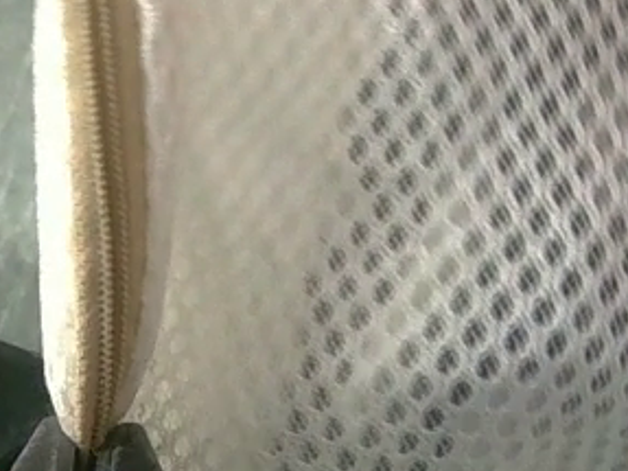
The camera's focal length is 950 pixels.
Point [377, 253] lies at roughly 4.9 inches from the camera.
The photo places point [471, 391] at a depth of 5.0 inches.
Point [75, 147] has a depth from the camera of 4.6 inches.
